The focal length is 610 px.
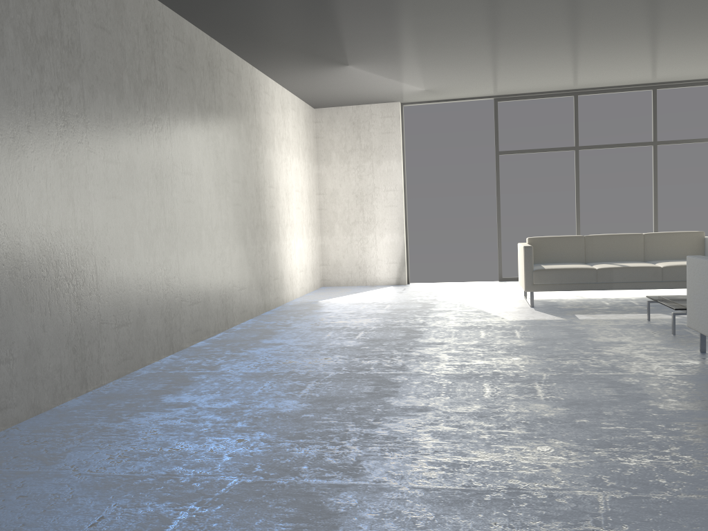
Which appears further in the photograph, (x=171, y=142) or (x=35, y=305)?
(x=171, y=142)

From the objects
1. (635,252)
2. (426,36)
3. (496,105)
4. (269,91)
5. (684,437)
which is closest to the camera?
(684,437)

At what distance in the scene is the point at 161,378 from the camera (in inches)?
144

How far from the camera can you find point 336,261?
28.4 ft

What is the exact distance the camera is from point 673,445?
228 centimetres

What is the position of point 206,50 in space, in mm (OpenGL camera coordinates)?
(-1225, 1787, -5089)

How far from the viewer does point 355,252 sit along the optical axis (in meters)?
8.59

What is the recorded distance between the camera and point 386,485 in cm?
204

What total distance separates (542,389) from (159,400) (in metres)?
1.96

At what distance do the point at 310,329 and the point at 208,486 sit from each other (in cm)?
309

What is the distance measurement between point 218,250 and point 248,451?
3.02 meters

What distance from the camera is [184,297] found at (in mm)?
4576

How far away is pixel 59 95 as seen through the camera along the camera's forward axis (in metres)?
3.25

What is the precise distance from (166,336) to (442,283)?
191 inches

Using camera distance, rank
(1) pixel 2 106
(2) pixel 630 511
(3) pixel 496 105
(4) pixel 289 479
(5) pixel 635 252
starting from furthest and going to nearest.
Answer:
1. (3) pixel 496 105
2. (5) pixel 635 252
3. (1) pixel 2 106
4. (4) pixel 289 479
5. (2) pixel 630 511

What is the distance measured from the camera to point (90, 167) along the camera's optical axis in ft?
11.5

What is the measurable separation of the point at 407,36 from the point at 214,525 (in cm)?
464

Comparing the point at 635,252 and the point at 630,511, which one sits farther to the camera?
the point at 635,252

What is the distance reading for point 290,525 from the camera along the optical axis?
1.80 m

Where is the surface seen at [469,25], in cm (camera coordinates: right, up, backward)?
(97, 202, -516)

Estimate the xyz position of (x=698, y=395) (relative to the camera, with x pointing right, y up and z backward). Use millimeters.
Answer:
(1616, -611, -2875)

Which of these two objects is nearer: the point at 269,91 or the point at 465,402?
the point at 465,402

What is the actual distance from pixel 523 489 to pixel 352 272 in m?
6.71
